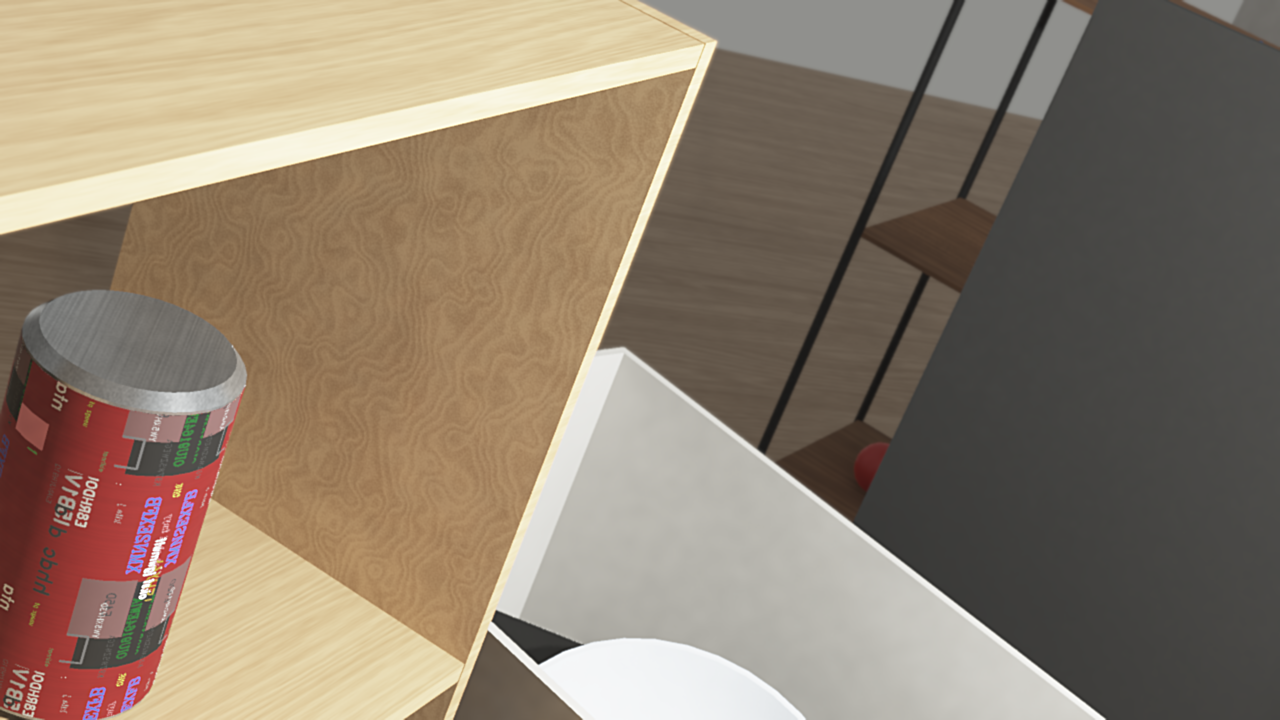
Q: Tell me which of the can seen at <104, 494> and point <579, 579> is more distant from the lens.
A: point <579, 579>
Q: How far off is point <688, 278> from whoever took this picture? Give it in inches. Just the number.
A: 174.4
Q: Find how much deeper point <651, 614> is than point <465, 715> in this image. Give it in inches. Just the number.
A: 10.7
Q: Estimate how far from the lens point <793, 495> is. Give it in inches. Just the number.
A: 39.7
Q: For the log: distance between point <651, 614> and the can seen at <104, 494>? Give it in inches. Just the number.
A: 21.6
Q: I'd like the distance from the camera to point <812, 505>. Give it in inches. Just the number.
A: 39.4
Q: From the camera, how far is point <616, 543>? Give it in inches. Just the number.
A: 43.0
